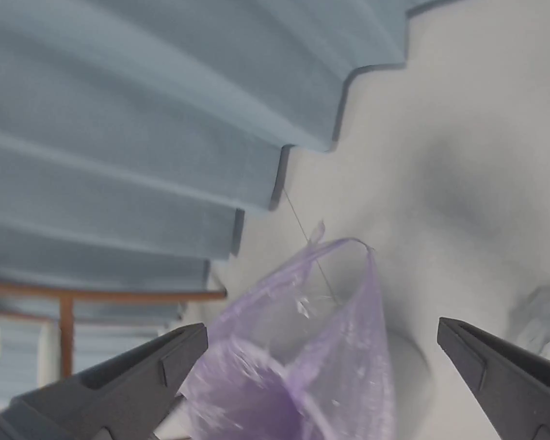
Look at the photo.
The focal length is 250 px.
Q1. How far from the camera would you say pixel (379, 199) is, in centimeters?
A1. 37.9 centimeters.

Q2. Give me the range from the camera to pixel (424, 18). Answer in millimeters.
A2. 338 millimeters.

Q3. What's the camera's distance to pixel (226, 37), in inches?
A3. 11.1 inches.

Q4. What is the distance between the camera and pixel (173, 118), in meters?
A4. 0.387 meters.

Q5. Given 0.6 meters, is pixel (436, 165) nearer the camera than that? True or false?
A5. True.

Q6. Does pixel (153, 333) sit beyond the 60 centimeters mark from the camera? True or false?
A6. True.

